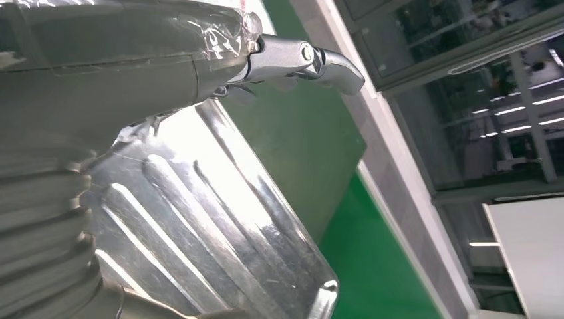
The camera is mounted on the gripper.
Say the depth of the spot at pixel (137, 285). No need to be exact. Approx. 24 centimetres
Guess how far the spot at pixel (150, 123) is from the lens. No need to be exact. Approx. 28 centimetres
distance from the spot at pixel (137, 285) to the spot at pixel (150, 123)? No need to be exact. Approx. 15 centimetres
